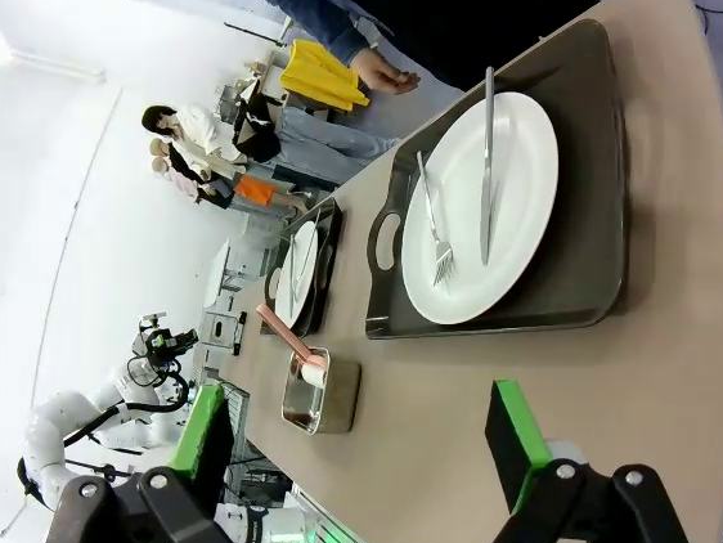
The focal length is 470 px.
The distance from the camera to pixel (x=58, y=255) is 412 cm.
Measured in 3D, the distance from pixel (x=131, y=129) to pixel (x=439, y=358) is 521 cm.
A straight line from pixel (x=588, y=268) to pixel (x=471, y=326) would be 15 cm long.
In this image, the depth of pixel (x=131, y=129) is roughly 465 cm.
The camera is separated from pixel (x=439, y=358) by 50 cm.
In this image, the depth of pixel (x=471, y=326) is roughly 46 cm.
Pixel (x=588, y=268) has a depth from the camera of 34 cm.
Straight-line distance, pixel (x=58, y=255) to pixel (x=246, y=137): 294 cm.
